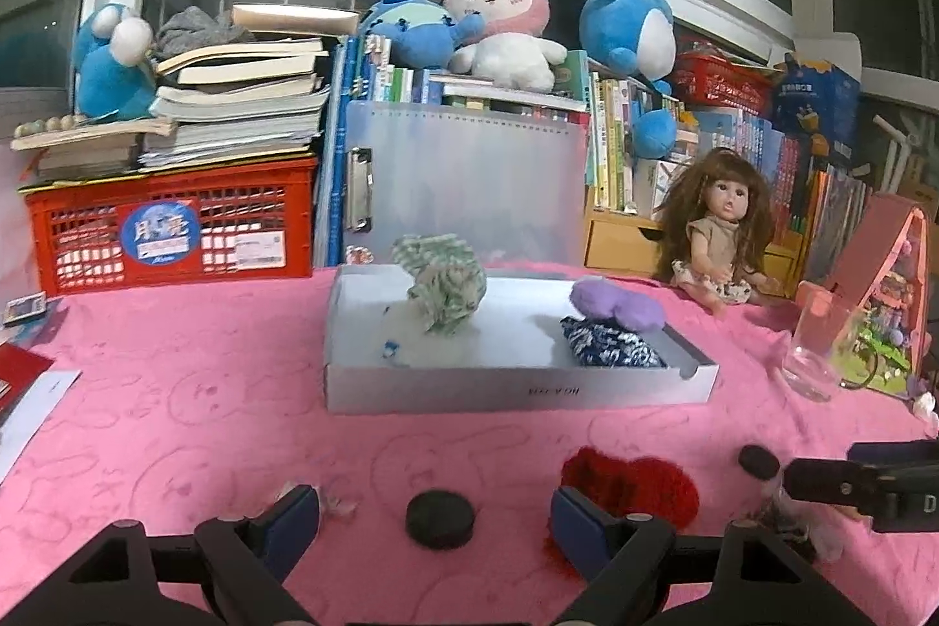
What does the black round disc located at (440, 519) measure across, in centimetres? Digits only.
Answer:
3.3
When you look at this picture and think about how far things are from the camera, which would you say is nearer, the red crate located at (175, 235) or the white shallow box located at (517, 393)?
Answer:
white shallow box
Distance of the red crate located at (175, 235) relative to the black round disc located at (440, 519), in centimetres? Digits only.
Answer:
48.3
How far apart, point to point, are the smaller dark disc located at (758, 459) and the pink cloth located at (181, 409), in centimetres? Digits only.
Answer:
40.0
